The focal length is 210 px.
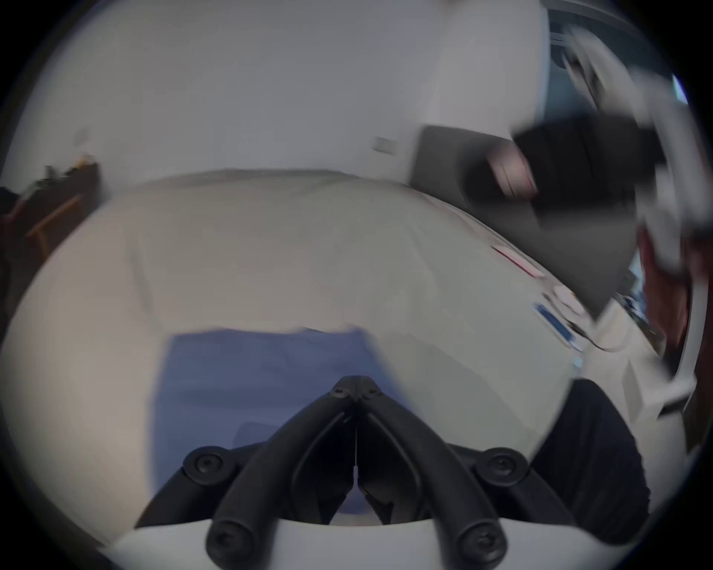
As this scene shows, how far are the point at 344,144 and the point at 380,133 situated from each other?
271mm

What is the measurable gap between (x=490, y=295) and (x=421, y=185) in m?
1.183

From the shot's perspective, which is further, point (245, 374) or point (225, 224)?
point (225, 224)

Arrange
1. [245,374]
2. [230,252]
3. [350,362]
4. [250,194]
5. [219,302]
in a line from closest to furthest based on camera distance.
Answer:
[245,374] < [350,362] < [219,302] < [230,252] < [250,194]

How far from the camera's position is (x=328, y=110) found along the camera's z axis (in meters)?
0.977

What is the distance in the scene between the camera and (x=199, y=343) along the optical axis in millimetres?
198

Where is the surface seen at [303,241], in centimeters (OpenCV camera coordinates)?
(-11.3, -9.4, 43.1)

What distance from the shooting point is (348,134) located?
1.124 meters

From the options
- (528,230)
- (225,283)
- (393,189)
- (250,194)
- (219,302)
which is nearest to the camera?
(219,302)

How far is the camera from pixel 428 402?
207 mm

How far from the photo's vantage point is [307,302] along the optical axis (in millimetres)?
296

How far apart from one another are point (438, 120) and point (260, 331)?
1.660 meters

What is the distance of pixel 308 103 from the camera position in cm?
90.8

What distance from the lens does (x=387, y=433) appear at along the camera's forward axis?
6.1 cm

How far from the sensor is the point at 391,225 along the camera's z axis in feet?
2.030

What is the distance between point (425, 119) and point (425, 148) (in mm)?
268

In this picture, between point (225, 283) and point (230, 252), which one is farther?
point (230, 252)

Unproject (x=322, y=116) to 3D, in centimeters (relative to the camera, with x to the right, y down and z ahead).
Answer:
(-20.6, -102.0, 99.0)

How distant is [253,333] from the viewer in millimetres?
233

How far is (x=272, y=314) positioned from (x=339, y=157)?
1.283 meters

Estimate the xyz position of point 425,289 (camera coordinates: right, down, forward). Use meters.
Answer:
(0.131, 0.006, 0.386)

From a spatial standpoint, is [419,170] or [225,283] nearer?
[225,283]

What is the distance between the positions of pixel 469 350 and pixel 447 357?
4.7 centimetres
